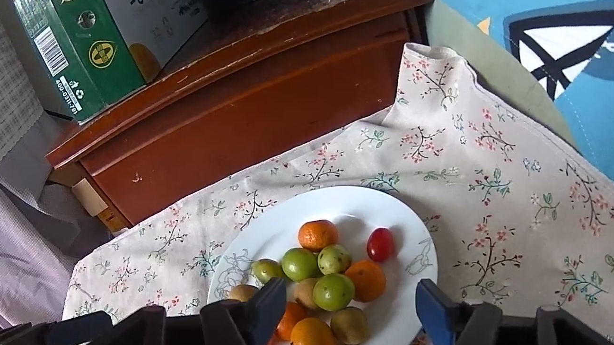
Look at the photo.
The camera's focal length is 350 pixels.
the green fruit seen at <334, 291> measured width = 3.0 centimeters
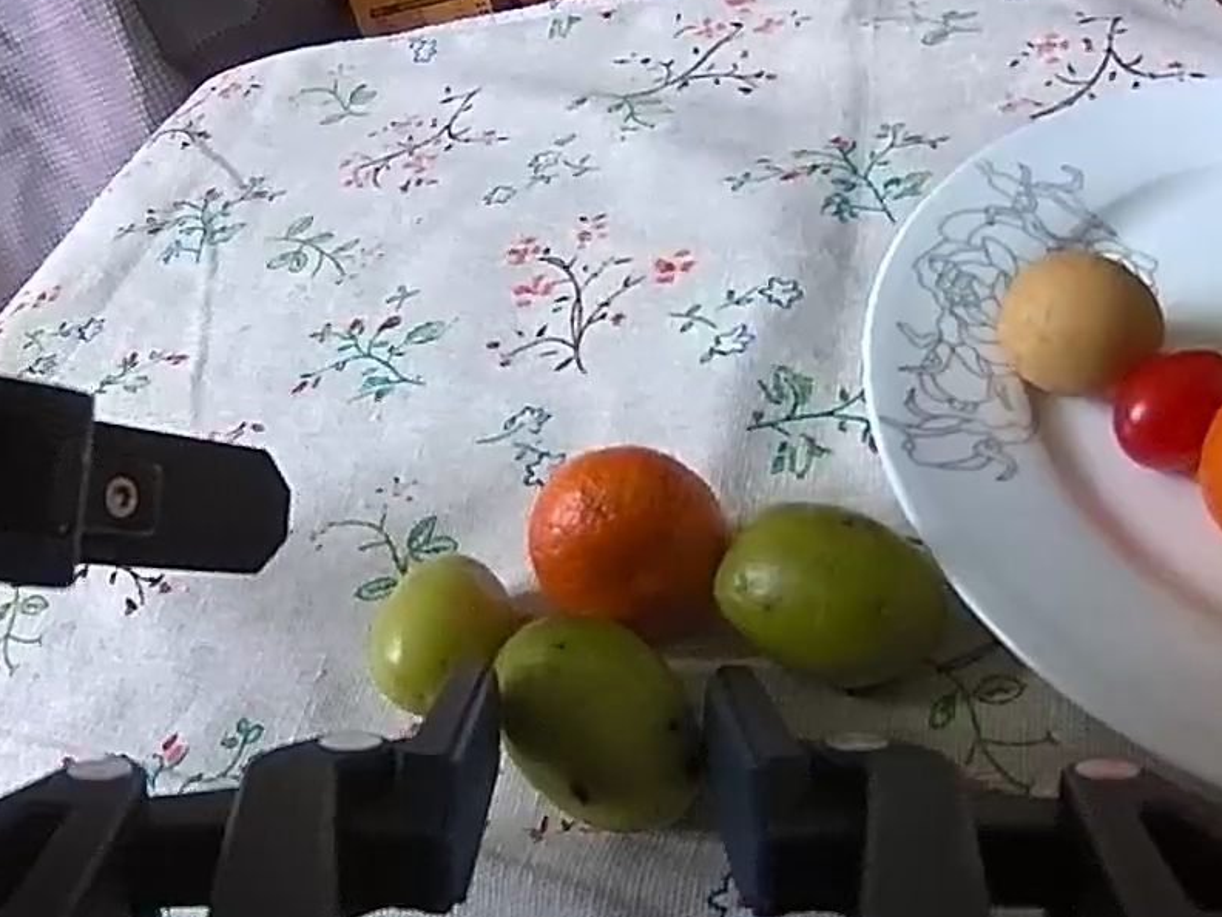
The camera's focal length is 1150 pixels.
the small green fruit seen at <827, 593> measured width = 3.5 centimeters
